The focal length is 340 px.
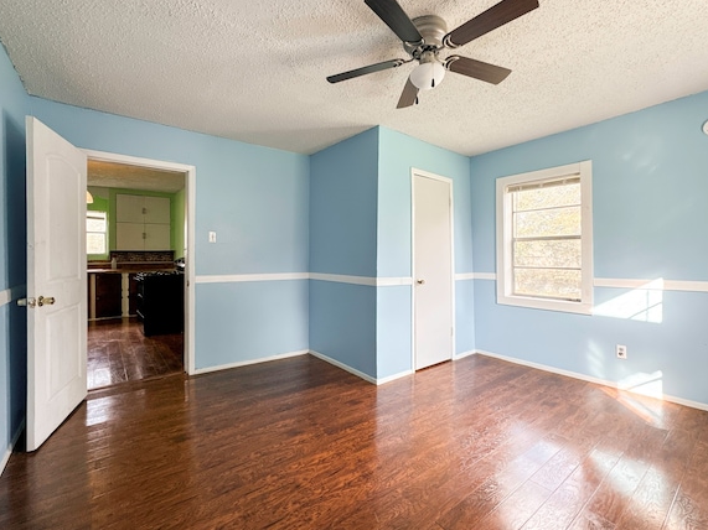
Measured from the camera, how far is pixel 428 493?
5.54 ft

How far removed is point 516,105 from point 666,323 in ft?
7.12

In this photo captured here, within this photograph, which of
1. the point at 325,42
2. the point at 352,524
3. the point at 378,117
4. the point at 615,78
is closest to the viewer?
the point at 352,524

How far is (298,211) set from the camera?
4057 millimetres

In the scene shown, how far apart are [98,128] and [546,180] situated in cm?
424

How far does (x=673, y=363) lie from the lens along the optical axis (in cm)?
267

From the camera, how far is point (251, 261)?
12.3ft

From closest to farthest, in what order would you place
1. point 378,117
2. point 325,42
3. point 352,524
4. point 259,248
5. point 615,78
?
1. point 352,524
2. point 325,42
3. point 615,78
4. point 378,117
5. point 259,248

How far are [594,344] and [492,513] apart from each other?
2.28 m

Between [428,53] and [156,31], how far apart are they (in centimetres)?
151

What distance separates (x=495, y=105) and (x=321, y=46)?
1551 mm

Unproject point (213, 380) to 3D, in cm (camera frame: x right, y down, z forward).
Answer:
(-133, 110, 323)

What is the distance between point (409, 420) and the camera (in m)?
2.44

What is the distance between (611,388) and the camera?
2982 mm

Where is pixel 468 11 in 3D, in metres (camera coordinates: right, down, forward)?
(0.58, -1.28, 1.68)

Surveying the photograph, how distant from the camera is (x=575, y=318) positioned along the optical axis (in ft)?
10.6

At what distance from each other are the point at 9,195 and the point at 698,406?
16.5 feet

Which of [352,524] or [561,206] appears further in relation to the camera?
[561,206]

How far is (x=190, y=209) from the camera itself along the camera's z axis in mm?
3358

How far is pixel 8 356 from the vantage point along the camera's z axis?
6.66ft

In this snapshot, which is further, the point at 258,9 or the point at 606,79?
the point at 606,79

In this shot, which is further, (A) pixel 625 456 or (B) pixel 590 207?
(B) pixel 590 207

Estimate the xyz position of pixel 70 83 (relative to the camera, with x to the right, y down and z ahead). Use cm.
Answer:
(-203, -130, 243)
